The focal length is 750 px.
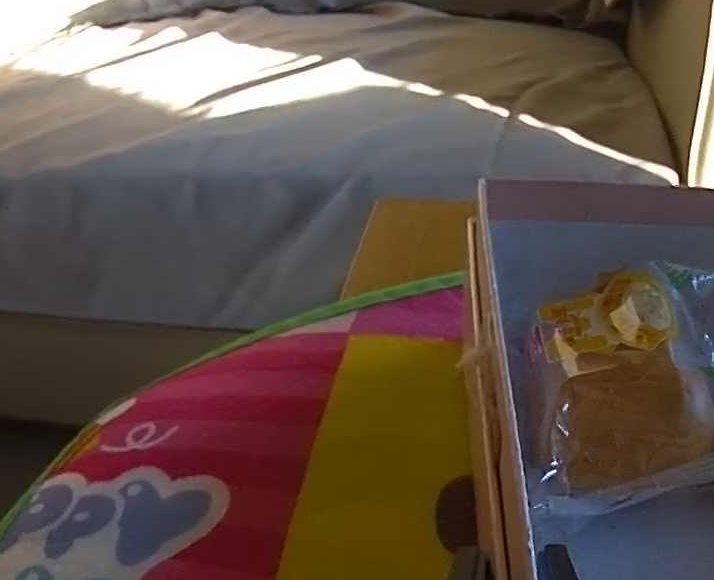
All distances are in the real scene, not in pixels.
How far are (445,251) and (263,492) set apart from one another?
0.173 m

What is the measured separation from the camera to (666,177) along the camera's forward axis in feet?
2.075

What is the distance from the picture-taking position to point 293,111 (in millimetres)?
745

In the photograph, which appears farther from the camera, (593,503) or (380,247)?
(380,247)

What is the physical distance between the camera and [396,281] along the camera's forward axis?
1.108ft

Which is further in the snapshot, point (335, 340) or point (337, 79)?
point (337, 79)

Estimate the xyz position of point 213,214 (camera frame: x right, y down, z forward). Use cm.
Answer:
(-13.9, -7.4, 71.4)

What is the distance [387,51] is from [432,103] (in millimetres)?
189

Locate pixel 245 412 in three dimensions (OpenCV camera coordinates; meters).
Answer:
(-0.039, 0.041, 0.252)

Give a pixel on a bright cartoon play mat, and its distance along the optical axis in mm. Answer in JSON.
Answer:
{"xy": [344, 425], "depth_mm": 243}

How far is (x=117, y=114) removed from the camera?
79.3 cm

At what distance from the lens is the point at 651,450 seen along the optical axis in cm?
18.4

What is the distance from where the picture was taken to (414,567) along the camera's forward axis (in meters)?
0.194

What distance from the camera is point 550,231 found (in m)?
0.238

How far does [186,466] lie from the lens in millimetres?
231

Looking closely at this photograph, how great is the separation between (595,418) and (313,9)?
111.8 centimetres

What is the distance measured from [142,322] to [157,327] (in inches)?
0.72

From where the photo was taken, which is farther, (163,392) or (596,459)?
(163,392)
